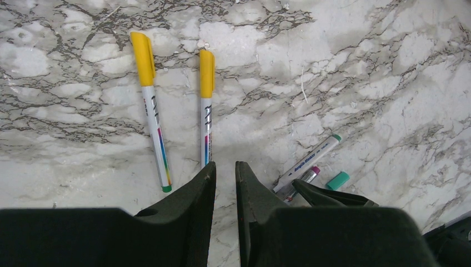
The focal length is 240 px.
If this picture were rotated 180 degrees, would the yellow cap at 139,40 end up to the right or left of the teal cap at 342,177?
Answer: right
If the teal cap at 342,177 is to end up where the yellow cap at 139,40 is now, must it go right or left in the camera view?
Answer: left
